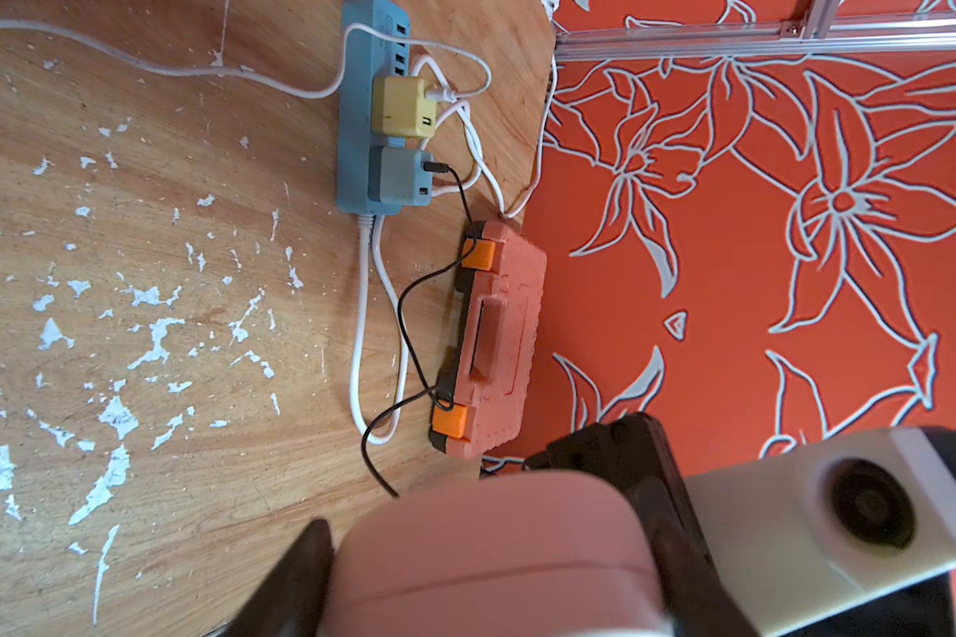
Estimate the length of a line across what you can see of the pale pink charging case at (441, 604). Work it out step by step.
True size ≈ 5.3 cm
Opposite edges: (320, 624), (656, 570)
Size in pixels = √((656 − 320)² + (624 − 570)²) = 340 px
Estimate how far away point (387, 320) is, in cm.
48.2
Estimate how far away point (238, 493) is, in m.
0.344
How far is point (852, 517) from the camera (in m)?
0.148
